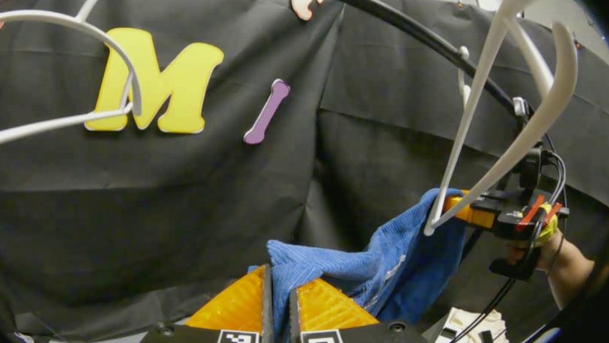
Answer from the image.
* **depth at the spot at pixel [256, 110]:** 28 inches
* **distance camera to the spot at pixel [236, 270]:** 38 inches
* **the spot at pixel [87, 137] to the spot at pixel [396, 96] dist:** 37 inches
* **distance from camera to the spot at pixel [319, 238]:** 41 inches
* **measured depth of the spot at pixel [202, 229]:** 29 inches
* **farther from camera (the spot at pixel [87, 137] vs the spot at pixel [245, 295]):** The spot at pixel [87, 137]
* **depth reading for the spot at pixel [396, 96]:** 31 inches
